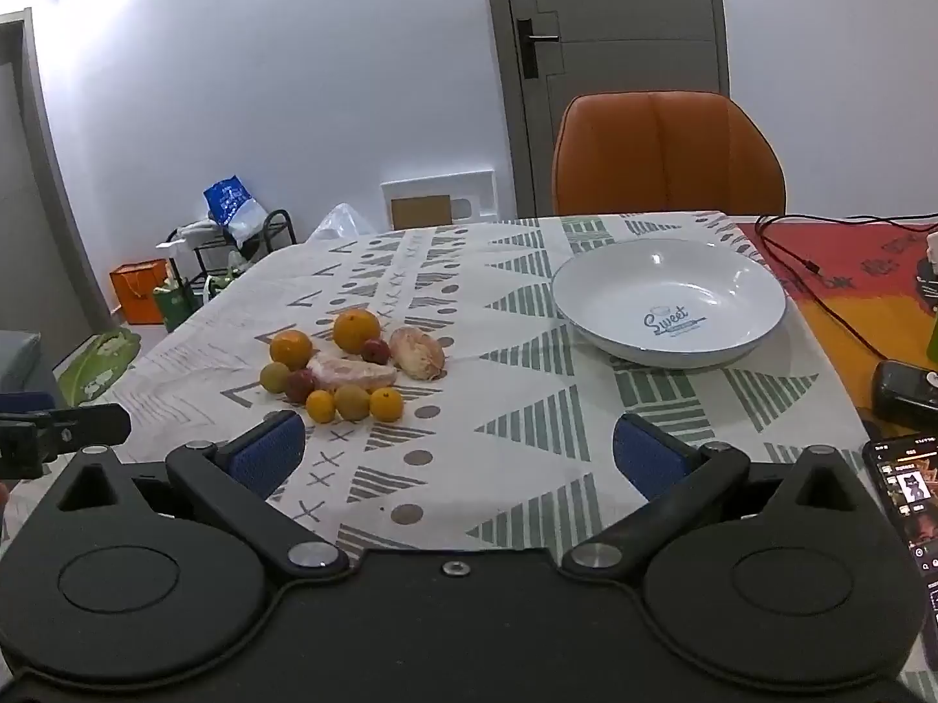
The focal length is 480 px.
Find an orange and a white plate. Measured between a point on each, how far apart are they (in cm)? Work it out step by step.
Orange: at (358, 326), depth ≈ 41.5 cm
White plate: at (674, 303), depth ≈ 40.7 cm
Difference in the image plane ≈ 28.4 cm
Depth difference = 41.5 − 40.7 = 0.8 cm
Distance = √(difference in the image plane² + depth difference²) = √(28.4² + 0.8²) = 28.4 cm
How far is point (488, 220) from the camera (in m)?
1.892
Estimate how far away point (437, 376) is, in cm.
37.8
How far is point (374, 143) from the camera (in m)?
1.843
